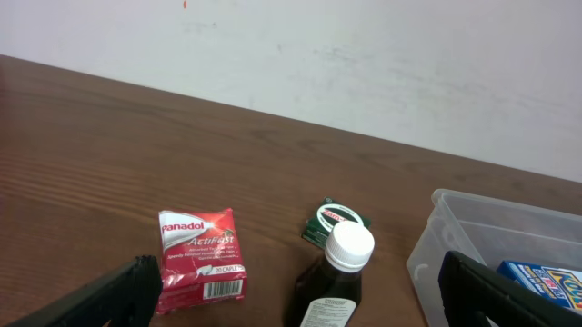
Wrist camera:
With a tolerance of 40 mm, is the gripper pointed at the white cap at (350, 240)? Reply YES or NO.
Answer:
NO
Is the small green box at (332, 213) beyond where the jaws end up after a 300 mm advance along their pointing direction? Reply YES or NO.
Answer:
NO
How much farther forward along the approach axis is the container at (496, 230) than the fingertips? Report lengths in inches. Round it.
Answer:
7 in
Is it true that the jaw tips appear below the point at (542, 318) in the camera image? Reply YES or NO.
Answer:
NO
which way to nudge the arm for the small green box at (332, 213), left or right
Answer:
right
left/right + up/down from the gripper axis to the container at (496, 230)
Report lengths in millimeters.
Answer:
right: 217 mm / down: 129 mm
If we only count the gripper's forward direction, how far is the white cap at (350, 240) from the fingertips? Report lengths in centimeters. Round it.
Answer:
8 cm
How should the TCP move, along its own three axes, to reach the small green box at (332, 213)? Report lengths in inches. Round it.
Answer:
right: 2 in / down: 5 in / forward: 9 in
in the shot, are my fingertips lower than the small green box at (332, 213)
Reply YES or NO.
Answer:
YES
